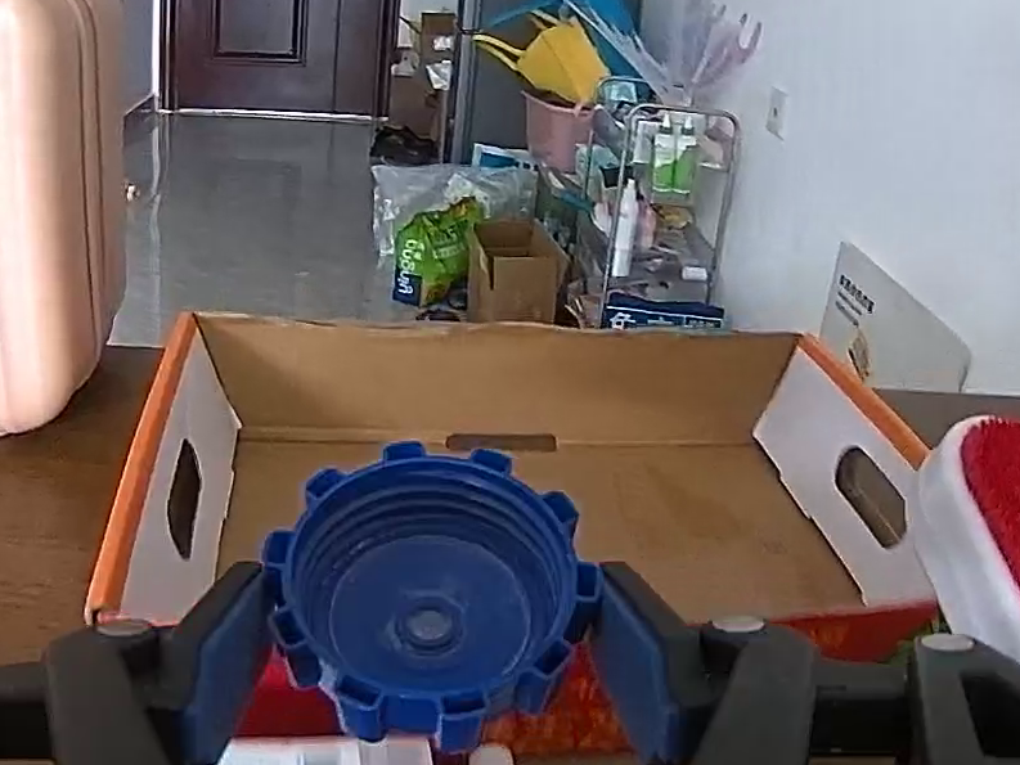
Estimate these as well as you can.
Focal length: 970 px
**Question:** The blue cap near (x=428, y=592) wider than 20 millimetres?
**Answer:** Yes

**Question:** Is the blue cap near (x=428, y=592) a place that the cardboard box near (x=515, y=261) reaches by moving closer to the camera or farther from the camera?
**Answer:** Closer

**Question:** In the photo, compared with the blue cap near (x=428, y=592), is the cardboard box near (x=515, y=261) down or up?
**Answer:** Up

